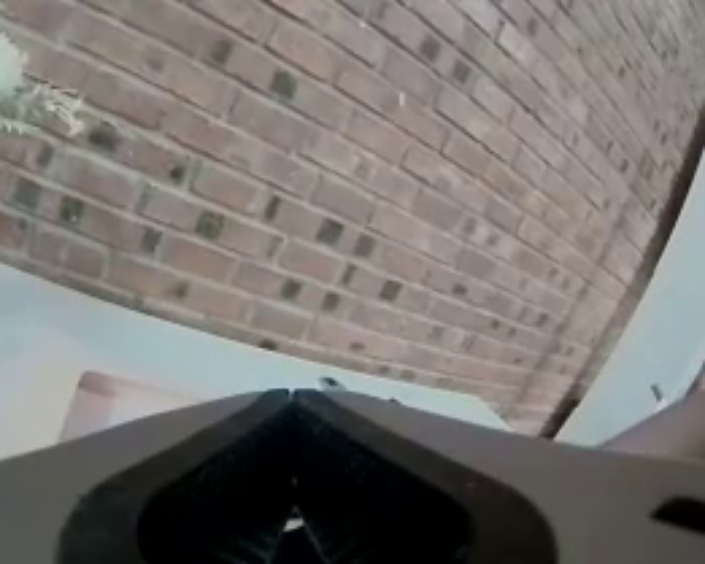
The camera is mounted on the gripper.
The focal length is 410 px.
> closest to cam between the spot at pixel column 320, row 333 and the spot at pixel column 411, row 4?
spot at pixel column 411, row 4
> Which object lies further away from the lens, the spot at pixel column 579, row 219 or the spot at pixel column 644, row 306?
spot at pixel column 644, row 306
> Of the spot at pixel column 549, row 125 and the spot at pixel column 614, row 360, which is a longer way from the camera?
spot at pixel column 614, row 360
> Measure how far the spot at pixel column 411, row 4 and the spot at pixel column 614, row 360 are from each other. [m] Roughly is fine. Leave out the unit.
1.25
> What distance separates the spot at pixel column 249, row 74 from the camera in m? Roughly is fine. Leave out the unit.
0.50
